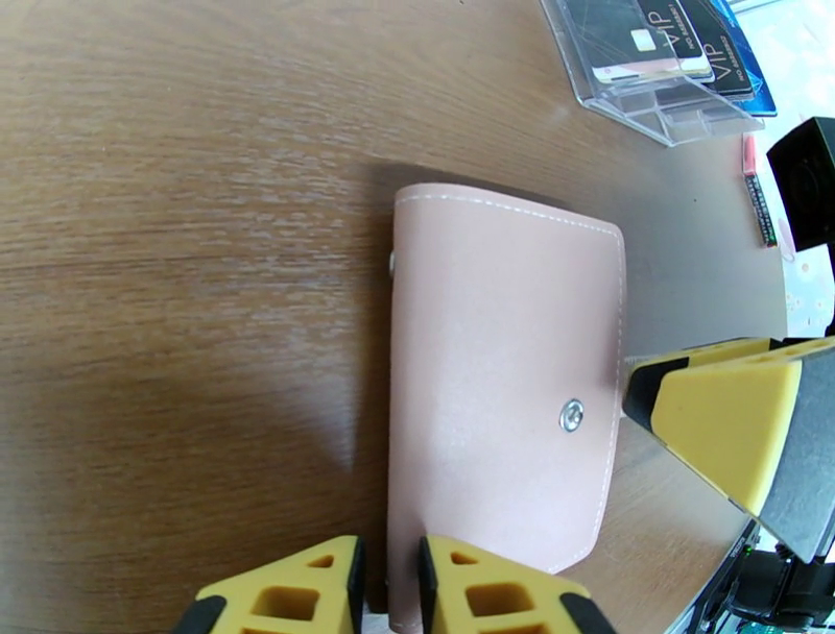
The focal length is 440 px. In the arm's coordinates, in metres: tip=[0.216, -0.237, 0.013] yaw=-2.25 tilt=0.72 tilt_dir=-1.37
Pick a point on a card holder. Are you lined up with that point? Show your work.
Card holder: pixel (501, 395)
Going straight down, the gripper lands at: (412, 543)
Error right in the image ≈ 0.018 m
Error up in the image ≈ 0.034 m
Image right, in the arm's axes = (cos(yaw), sin(yaw)) = (cos(-2.25), sin(-2.25)) = (-0.628, -0.778)
Image up, in the arm's axes = (-sin(yaw), cos(yaw)) = (0.778, -0.628)
Move = error right · image right + error up · image up = 0.018 · (-0.628, -0.778) + 0.034 · (0.778, -0.628) = (0.015, -0.035) m
New position = tip + move = (0.216, -0.237) + (0.015, -0.035) = (0.231, -0.272) m
Distance to move = √(0.015² + (-0.035)²) = 0.038 m
Lined up (within 0.02 m)? 0.038 ≥ 0.02, so no
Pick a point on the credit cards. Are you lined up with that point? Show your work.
Credit cards: pixel (684, 30)
Going straight down, the gripper lands at: (412, 543)
Error right in the image ≈ 0.106 m
Error up in the image ≈ 0.170 m
Image right, in the arm's axes = (cos(yaw), sin(yaw)) = (cos(-2.25), sin(-2.25)) = (-0.628, -0.778)
Image up, in the arm's axes = (-sin(yaw), cos(yaw)) = (0.778, -0.628)
Move = error right · image right + error up · image up = 0.106 · (-0.628, -0.778) + 0.170 · (0.778, -0.628) = (0.066, -0.189) m
New position = tip + move = (0.216, -0.237) + (0.066, -0.189) = (0.282, -0.426) m
Distance to move = √(0.066² + (-0.189)²) = 0.200 m
Lined up (within 0.02 m)? 0.200 ≥ 0.02, so no
